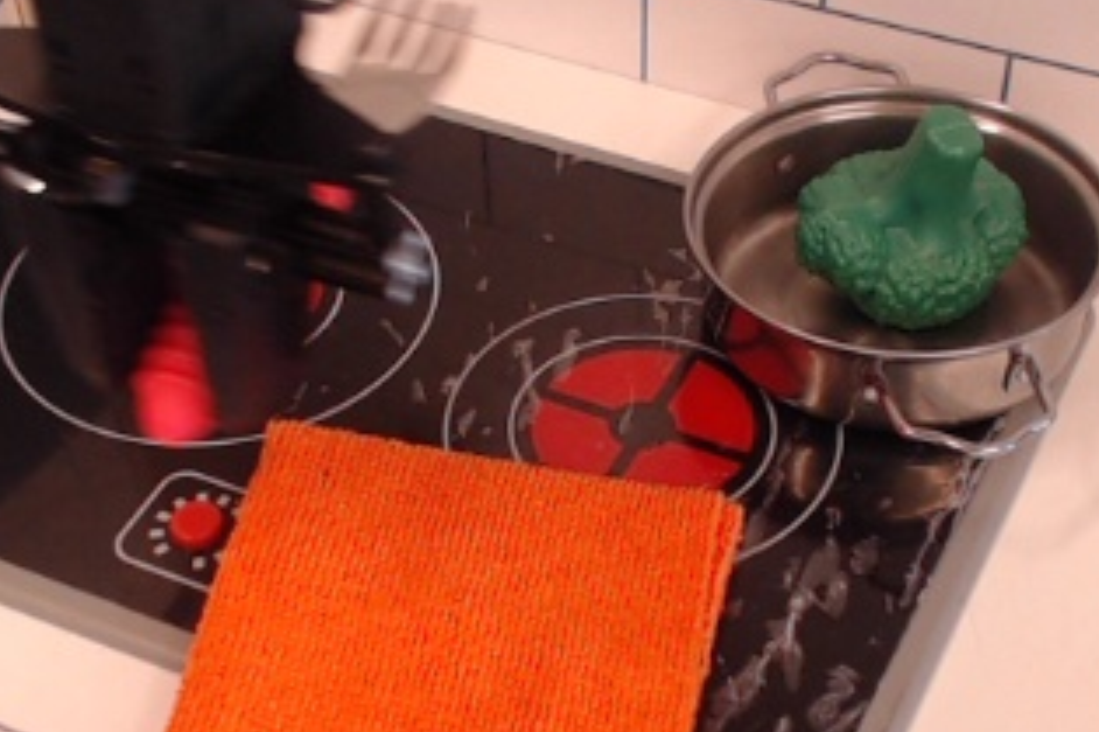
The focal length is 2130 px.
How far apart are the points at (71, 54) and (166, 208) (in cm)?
3.7
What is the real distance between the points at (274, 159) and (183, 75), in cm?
2.1
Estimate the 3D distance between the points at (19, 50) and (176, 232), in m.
0.044
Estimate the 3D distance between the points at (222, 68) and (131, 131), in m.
0.019
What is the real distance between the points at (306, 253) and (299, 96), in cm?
2.8
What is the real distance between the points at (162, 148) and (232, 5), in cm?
2.8
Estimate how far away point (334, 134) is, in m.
0.372
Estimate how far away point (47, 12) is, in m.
0.361
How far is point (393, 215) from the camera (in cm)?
37.6
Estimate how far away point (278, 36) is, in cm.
39.0
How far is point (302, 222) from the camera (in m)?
0.384
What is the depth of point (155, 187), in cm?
39.2
